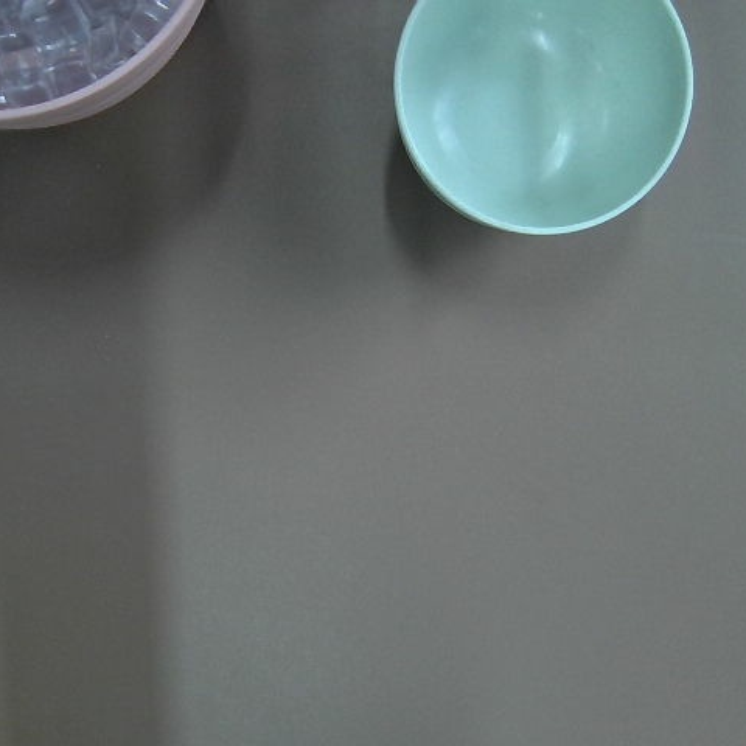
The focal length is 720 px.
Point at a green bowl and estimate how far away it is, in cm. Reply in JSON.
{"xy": [544, 109], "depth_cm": 37.1}
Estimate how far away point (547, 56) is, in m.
0.369
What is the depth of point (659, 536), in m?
0.389
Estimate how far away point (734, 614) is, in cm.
39.2
